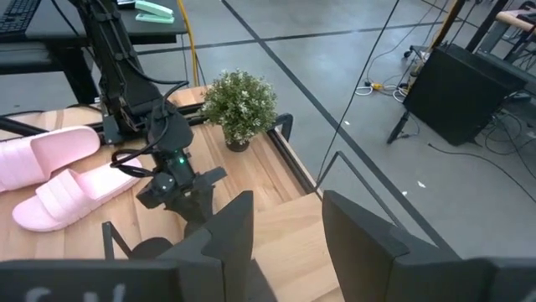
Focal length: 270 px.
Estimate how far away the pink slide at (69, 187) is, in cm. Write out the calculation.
Real span ≈ 10.4 cm
Edge pixels: (60, 173), (86, 214)
Span in the image = √((86 − 60)² + (214 − 173)²) = 49 px
Distance from the camera = focal length × real span / span in the image = 270 × 10.4 / 49 = 57.3 cm
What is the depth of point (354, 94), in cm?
254.7
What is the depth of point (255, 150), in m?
0.77
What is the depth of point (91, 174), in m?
0.61
